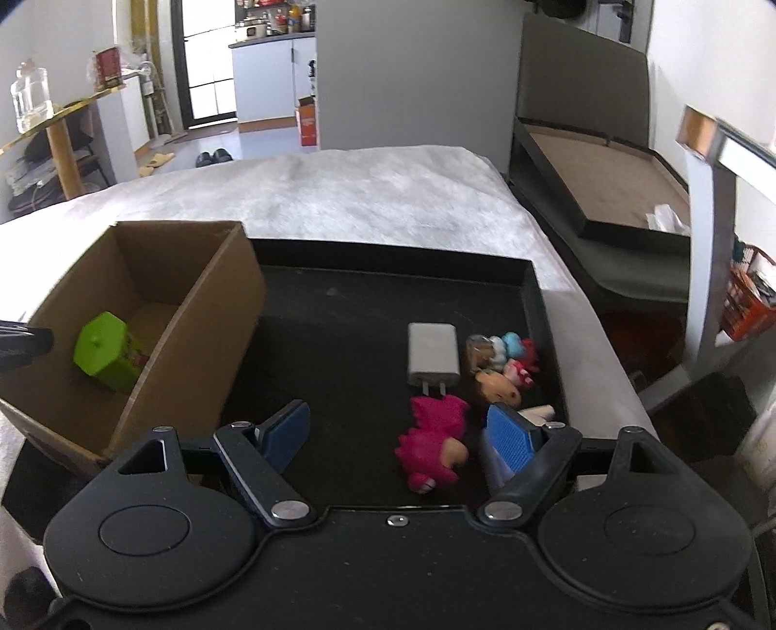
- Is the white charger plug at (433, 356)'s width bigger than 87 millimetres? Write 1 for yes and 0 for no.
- 0
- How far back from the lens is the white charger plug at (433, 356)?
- 0.248 metres.
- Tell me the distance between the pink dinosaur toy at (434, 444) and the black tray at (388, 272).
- 0.183 metres.
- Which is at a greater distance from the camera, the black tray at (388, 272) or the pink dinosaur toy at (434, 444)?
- The black tray.
